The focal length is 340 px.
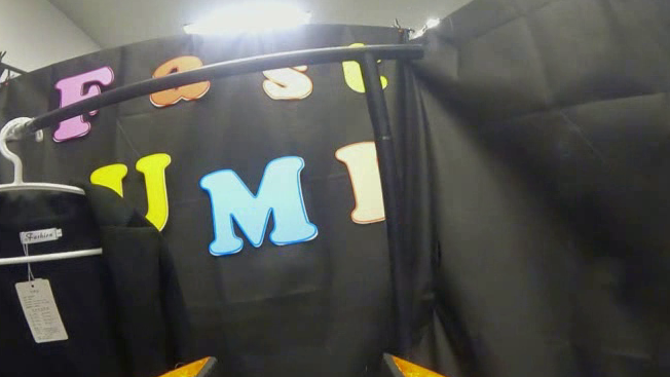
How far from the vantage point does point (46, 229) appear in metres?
0.279

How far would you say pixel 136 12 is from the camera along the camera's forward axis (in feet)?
6.947

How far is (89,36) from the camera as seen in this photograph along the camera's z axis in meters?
2.206

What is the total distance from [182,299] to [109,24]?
10.450ft

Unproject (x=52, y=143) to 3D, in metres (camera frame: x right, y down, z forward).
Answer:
(-1.057, -0.240, 0.907)

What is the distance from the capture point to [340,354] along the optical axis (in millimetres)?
943

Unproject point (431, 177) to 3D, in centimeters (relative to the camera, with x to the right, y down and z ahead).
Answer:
(32.9, -4.9, 109.7)

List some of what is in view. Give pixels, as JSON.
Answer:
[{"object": "jacket", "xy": [30, 318]}]

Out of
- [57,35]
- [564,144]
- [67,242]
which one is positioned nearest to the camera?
[67,242]

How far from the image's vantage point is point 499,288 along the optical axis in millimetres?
842

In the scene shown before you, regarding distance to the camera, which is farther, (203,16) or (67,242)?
(203,16)

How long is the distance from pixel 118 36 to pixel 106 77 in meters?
2.115

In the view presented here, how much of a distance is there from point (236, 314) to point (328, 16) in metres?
2.862

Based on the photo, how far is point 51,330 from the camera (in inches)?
9.44

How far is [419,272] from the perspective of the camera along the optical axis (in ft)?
3.374

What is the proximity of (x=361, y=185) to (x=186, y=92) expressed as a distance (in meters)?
0.740

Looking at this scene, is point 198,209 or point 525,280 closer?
point 525,280

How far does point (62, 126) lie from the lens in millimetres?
929
